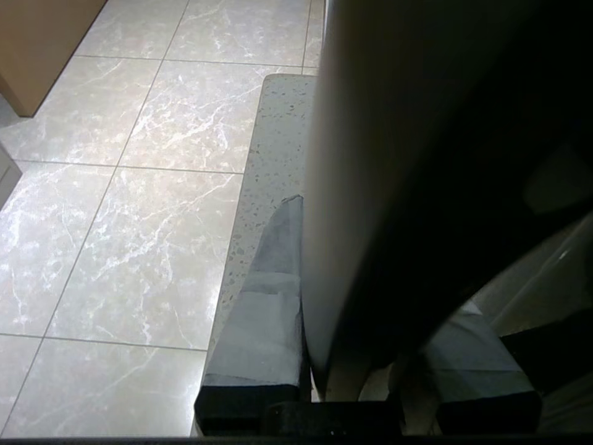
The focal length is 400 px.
Q1. Compute the depth of pixel [165, 337] in camera coordinates. Use a full sentence.
A1. The camera sees pixel [165, 337] at a depth of 41.9 inches.

Q2. Does pixel [199, 261] or pixel [144, 19] sit farther from the camera? Use a full sentence.
A2. Of pixel [199, 261] and pixel [144, 19], the one sitting further away is pixel [144, 19].

Q3. Which one's nearer, pixel [139, 331] or pixel [20, 23]? Use a full sentence.
A3. Of pixel [139, 331] and pixel [20, 23], the one in front from the camera's view is pixel [139, 331].

Q4. Is pixel [294, 138] nearer to the point the photo was taken from than pixel [129, 237]? Return a boolean.
A4. true

Q5. Tell me how far it is between pixel [165, 337] and pixel [144, 19]. Tell me briefly.
A5. Straight-line distance, pixel [165, 337] to pixel [144, 19]: 63.0 inches.

